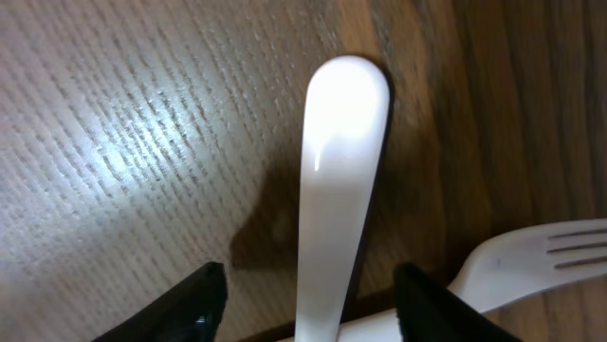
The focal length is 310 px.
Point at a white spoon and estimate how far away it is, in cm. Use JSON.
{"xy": [348, 93], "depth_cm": 8.4}
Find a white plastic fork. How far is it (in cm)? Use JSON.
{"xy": [542, 256], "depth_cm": 10.4}
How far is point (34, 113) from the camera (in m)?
0.09
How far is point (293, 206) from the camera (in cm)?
9.7
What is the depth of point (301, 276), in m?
0.10
